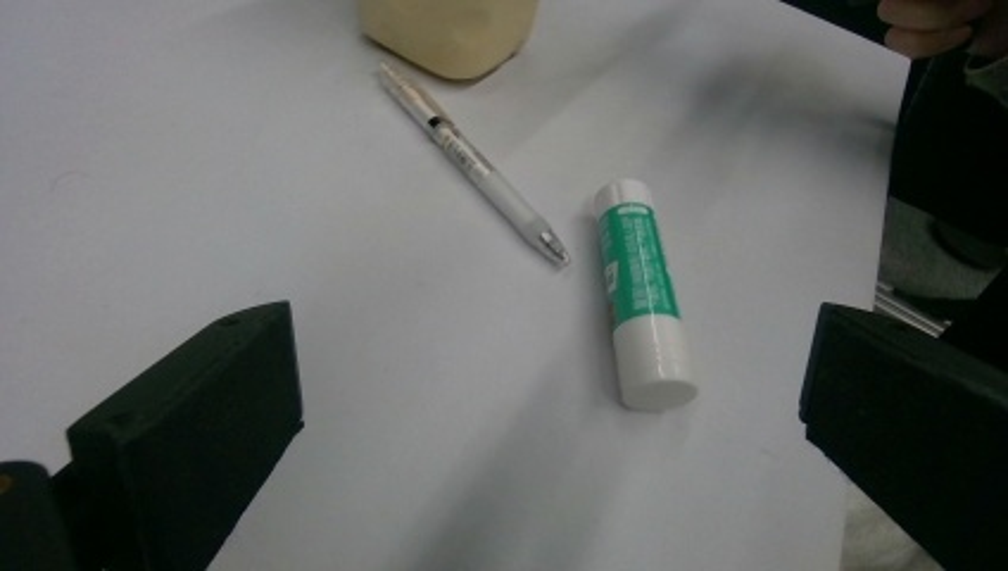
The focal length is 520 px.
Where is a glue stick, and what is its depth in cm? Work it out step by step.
Position in the image: (650, 339)
Opposite edges: (609, 302), (671, 289)
Size in the image = sqrt((671 - 609)**2 + (302 - 289)**2) = 63 px
Real size ~ 2.3 cm
Distance from the camera = focal length * real size / size in the image = 520 * 2.3 / 63 = 19.0 cm
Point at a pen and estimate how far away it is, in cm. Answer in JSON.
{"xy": [405, 89], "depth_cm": 25.5}
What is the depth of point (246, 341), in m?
0.071
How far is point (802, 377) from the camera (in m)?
0.213
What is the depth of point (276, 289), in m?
0.187
